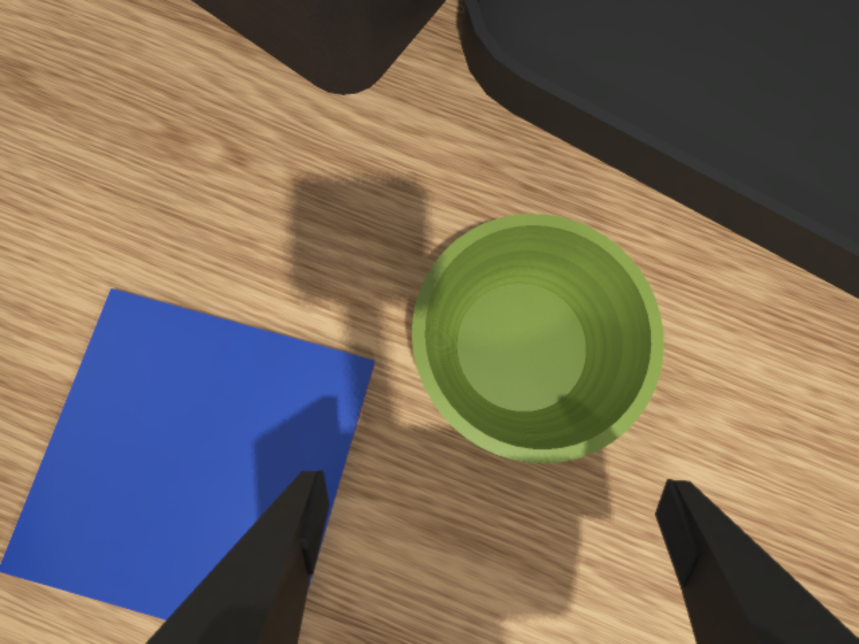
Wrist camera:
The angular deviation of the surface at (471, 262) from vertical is 23 deg.
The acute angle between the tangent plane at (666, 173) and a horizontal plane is 90 deg.
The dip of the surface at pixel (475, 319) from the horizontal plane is 0 deg.
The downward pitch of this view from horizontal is 79 deg.
